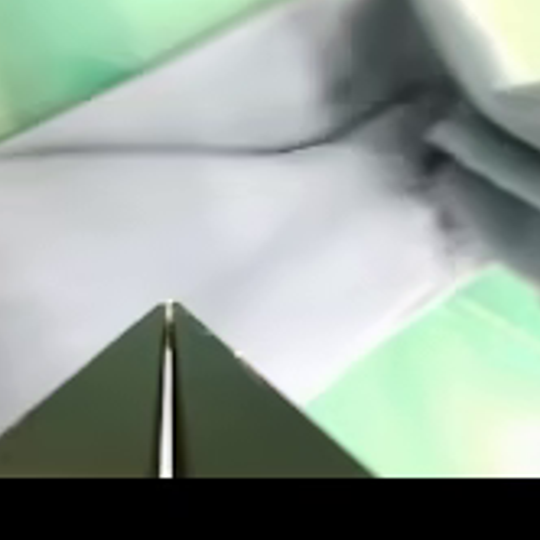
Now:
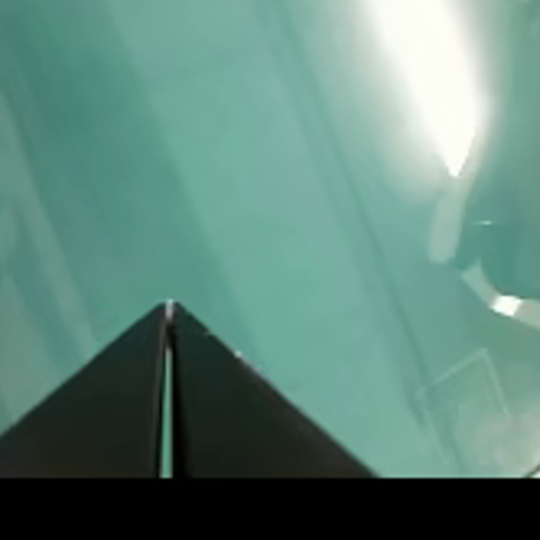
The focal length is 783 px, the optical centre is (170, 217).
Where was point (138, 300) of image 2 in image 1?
hidden
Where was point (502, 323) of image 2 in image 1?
out of view
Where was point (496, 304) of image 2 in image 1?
out of view
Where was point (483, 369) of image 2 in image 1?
out of view
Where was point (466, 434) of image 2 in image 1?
out of view
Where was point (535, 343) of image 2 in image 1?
out of view
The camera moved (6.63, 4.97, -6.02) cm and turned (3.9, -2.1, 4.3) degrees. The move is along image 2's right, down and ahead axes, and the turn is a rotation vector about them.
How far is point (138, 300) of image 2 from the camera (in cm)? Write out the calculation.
In image 1: hidden, so can't triangulate
Depth ≈ 40.9 cm
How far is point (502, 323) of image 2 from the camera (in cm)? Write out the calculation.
In image 1: out of view, so can't triangulate
Depth ≈ 52.0 cm
